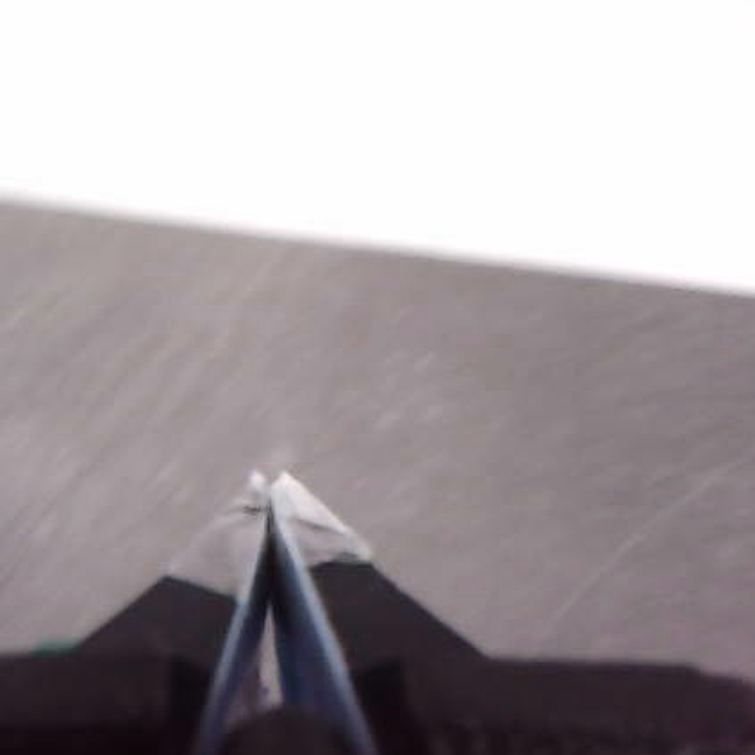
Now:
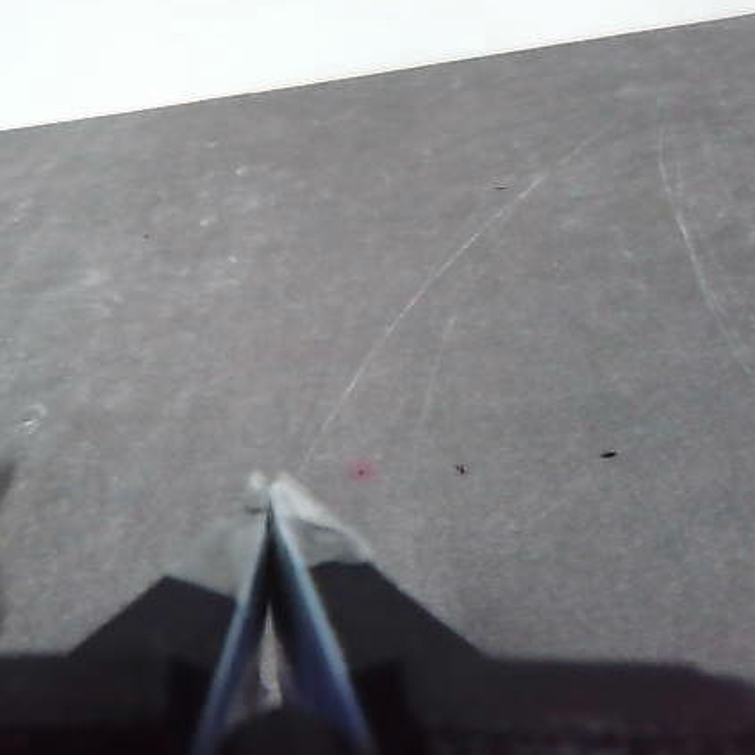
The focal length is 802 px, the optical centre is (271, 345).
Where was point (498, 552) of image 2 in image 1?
out of view
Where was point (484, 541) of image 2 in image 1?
out of view
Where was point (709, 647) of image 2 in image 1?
out of view
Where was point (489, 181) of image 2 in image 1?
[664, 465]
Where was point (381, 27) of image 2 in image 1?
[582, 235]
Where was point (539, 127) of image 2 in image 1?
[720, 409]
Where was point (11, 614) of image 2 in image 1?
out of view
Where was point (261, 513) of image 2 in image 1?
on the gripper
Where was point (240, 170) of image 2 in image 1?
[425, 362]
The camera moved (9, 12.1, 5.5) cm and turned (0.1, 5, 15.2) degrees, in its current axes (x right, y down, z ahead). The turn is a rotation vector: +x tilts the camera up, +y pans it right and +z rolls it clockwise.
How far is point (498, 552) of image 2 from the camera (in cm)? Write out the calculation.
Same point in image 1: out of view, so can't triangulate
Depth by eye ≈ 26.8 cm
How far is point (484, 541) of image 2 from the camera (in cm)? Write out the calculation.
Same point in image 1: out of view, so can't triangulate
Depth by eye ≈ 27.3 cm
